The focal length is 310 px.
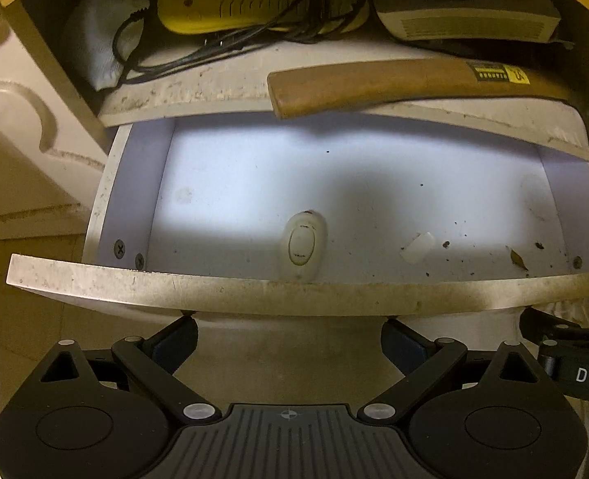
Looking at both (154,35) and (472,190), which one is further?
(472,190)

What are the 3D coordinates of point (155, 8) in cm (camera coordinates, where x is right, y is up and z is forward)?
(-9.2, 15.6, 14.6)

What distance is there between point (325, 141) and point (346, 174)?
3.7 cm

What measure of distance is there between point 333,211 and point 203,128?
5.71 inches

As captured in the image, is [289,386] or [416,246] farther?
[416,246]

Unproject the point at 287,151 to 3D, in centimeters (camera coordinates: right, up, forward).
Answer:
(-0.6, 7.7, 25.9)

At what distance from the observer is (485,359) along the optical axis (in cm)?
8.0

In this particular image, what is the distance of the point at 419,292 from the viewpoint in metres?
0.122

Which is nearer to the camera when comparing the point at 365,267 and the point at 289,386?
the point at 289,386

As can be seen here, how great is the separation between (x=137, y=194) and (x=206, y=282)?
0.134 meters

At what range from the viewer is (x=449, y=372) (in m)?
0.074

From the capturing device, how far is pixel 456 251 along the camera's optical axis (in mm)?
229

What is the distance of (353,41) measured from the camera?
0.634ft

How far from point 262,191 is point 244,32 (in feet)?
0.414

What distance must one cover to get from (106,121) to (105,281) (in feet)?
0.441

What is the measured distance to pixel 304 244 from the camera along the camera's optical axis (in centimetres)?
23.2

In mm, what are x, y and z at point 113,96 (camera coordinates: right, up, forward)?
(-131, 106, 178)

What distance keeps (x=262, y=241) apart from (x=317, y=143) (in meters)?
0.102

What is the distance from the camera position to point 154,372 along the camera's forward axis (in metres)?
0.073

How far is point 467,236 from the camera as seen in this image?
0.233 meters

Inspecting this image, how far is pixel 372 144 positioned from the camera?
26.1 cm
